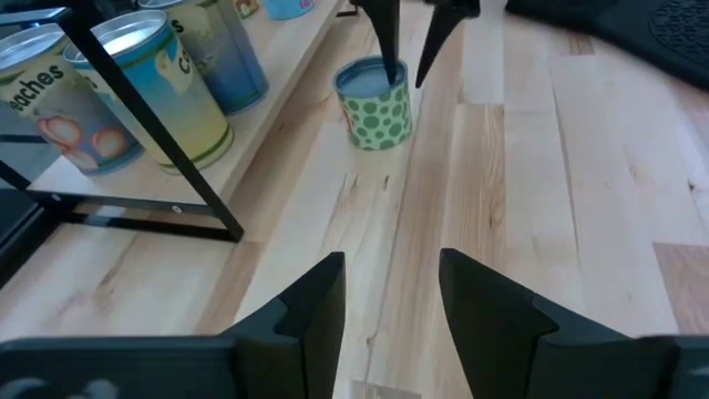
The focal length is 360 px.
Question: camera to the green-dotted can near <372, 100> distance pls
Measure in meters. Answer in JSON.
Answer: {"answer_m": 0.290}

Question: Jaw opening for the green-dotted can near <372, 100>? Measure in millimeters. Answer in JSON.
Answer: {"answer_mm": 58}

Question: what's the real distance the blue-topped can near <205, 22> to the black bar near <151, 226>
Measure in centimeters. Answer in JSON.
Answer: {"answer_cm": 18.0}

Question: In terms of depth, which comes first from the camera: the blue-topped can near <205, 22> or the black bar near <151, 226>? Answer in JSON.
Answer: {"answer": "blue-topped can"}

